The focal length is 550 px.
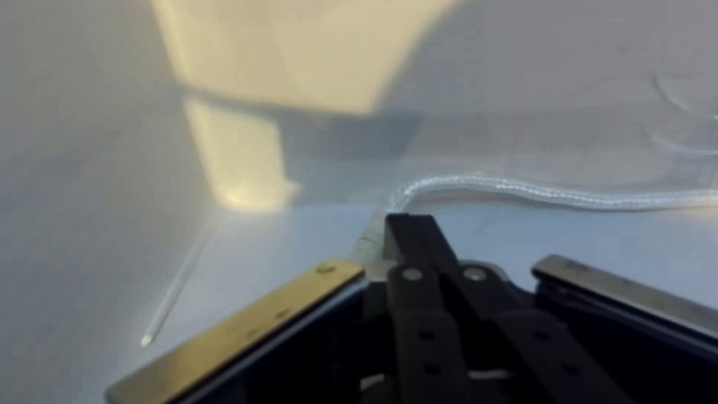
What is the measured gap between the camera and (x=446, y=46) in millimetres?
174

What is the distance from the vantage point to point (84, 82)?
0.482 ft

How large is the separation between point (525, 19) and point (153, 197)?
130 mm

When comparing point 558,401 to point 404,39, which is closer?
point 558,401

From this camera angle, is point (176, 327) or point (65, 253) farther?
point (176, 327)

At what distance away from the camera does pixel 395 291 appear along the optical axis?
0.384 feet

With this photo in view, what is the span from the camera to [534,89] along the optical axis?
17.9 cm

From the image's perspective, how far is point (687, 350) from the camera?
10.5cm

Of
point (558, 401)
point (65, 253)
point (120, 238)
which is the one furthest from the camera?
point (120, 238)

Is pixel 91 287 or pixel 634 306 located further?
pixel 91 287

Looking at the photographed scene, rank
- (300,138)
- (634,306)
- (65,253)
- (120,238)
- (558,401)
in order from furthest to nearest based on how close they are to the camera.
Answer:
(300,138), (120,238), (65,253), (634,306), (558,401)

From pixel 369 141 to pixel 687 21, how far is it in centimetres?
10.1

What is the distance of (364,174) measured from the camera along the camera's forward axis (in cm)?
20.1

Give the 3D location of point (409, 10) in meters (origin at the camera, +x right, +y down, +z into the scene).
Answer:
(0.015, -0.059, 0.169)

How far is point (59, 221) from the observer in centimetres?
13.8

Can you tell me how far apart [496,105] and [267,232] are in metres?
0.092

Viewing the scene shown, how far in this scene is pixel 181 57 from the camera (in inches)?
7.19

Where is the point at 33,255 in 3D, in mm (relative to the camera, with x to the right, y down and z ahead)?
(-80, 13, 128)

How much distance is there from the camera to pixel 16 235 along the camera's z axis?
0.123 meters

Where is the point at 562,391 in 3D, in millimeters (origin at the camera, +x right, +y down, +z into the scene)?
(30, 28, 84)

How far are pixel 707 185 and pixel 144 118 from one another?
18.9 centimetres

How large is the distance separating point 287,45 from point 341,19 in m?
0.020

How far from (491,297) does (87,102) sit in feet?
0.389
